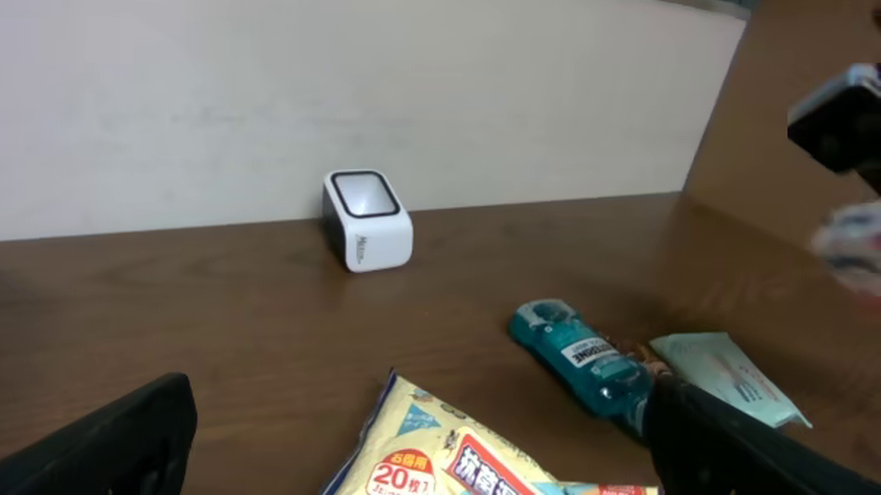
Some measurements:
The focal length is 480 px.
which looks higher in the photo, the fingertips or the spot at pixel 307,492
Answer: The fingertips.
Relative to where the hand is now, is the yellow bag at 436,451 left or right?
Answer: Right.
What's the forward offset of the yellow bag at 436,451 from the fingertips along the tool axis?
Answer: 0.133 m.
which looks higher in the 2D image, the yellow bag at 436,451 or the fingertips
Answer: The fingertips.
